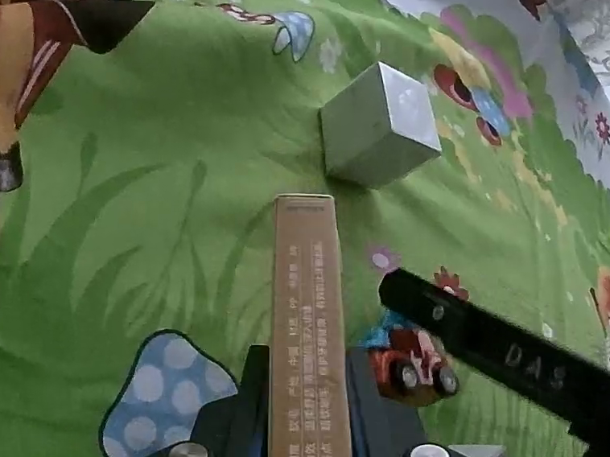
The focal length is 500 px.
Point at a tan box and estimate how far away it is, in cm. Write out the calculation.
Location: (309, 358)
Edges: (270, 358), (345, 358)
Span in pixels = 345 - 270 = 75 px
Real span ~ 1.5 cm
Distance = focal length * real span / span in pixels = 500 * 1.5 / 75 = 10.0 cm
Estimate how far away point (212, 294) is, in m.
0.173
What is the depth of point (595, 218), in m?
0.501
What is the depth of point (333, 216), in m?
0.121
